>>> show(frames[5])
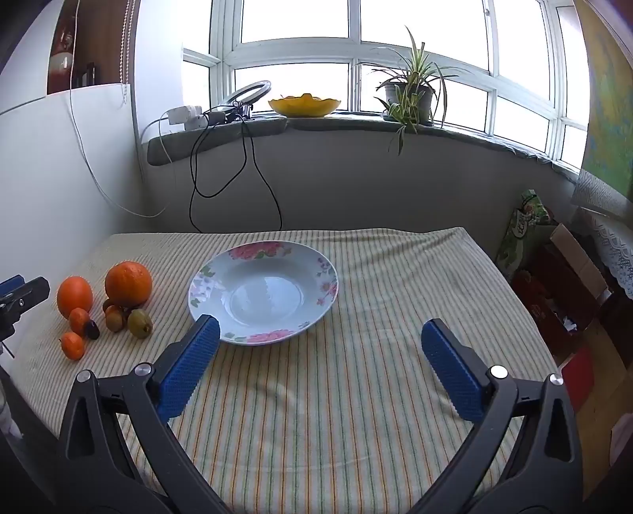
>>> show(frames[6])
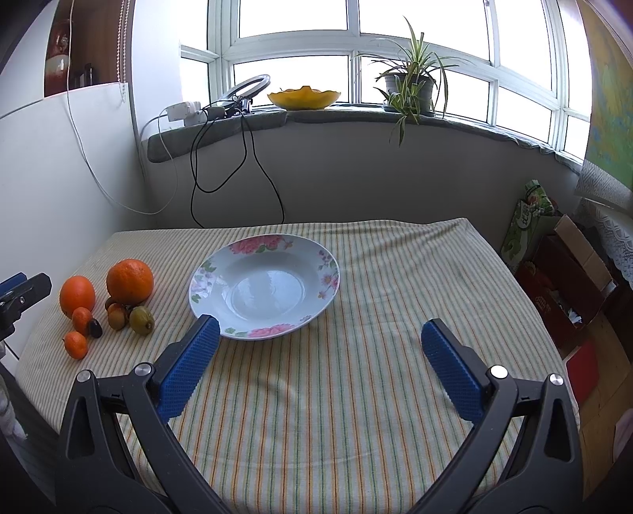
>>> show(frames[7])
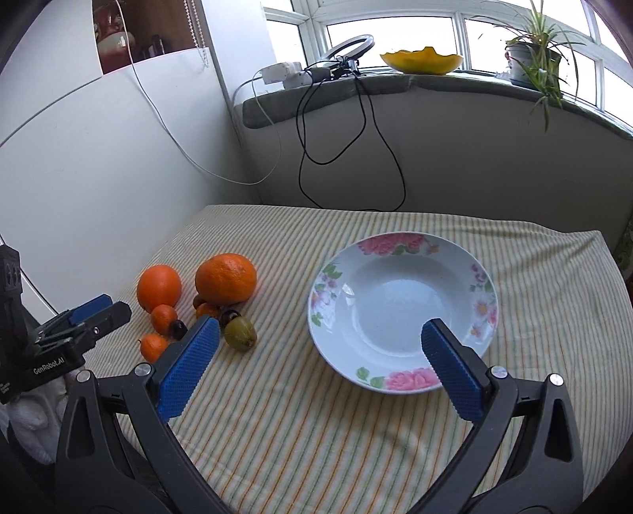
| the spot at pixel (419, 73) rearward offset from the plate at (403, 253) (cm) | 11.0 |
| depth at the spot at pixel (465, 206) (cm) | 48.1 |
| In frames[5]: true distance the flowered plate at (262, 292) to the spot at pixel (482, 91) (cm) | 161.3 |
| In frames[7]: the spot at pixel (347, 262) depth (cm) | 25.5 |
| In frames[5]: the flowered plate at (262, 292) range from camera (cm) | 29.1 |
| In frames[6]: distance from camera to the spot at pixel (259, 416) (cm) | 16.3 |
